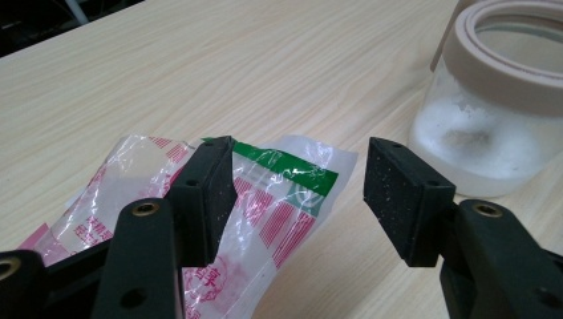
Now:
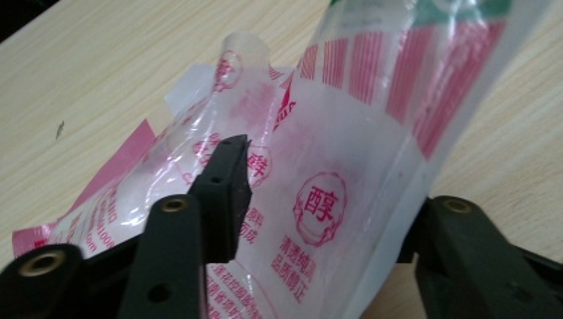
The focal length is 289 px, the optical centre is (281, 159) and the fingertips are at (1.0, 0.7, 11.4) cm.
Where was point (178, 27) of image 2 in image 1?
[78, 129]
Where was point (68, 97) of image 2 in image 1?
out of view
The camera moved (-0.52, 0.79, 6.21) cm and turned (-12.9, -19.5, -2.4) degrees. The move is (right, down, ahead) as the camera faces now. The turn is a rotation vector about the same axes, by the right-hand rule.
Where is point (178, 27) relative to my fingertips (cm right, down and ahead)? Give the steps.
In image 1: (78, 129)
Lens distortion: small
Without the rotation = (78, 129) rotated by (12.9, 19.5, 2.4) degrees = (197, 64)
Parallax in y = 64 − 27 = 37 px
Pixels from centre = 64 − 159 = -95 px
Depth = (focal length × move down − pixels from centre × move ahead) / parallax = (289 × 0.79 − (-95) × 6.21) / 37 = (228.31 − (-589.95)) / 37 = 818.26 / 37 = 22.1 cm
Right of the camera = (x − centre x) × depth / focal length = (178 − 281) × 22.1 / 289 = -7.9 cm
Down from the camera = (y − centre y) × depth / focal length = (27 − 159) × 22.1 / 289 = -10.1 cm
From the fingertips = (right, down, depth) − fingertips = (-7.9, -10.1, 22.1) − (1.0, 0.7, 11.4) = (-8.9, -10.8, 10.7) cm
Is that point where the fingertips would close? no
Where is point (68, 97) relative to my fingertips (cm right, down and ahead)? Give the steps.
In image 1: out of view, so can't triangulate
Estimated depth ≈ 23.4 cm
Right of the camera ≈ -17.5 cm
Down from the camera ≈ -5.1 cm
From the fingertips = (right, down, depth) − fingertips = (-17.5, -5.1, 23.4) − (1.0, 0.7, 11.4) = (-18.5, -5.8, 12.0) cm
Is that point where the fingertips would close? no
